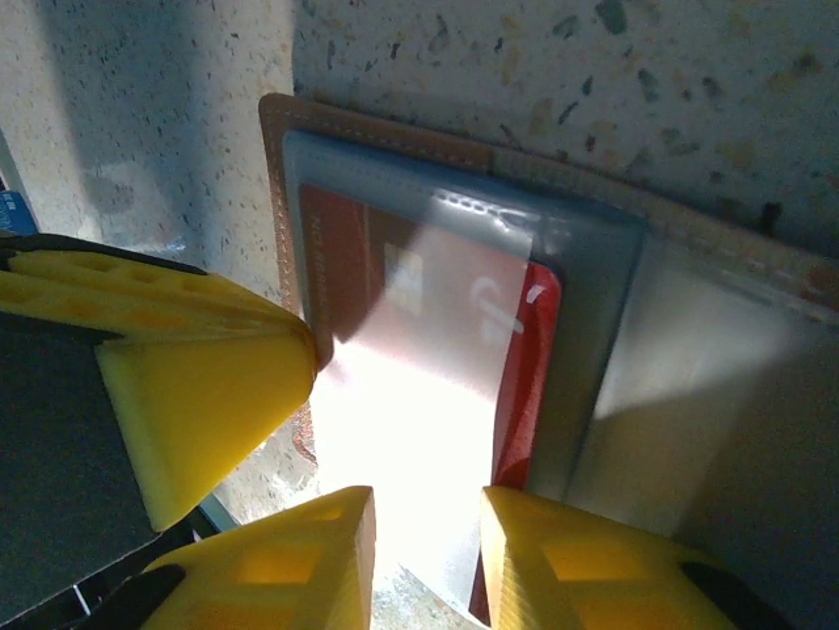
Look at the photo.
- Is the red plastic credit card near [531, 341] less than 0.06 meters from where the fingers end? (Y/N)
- Y
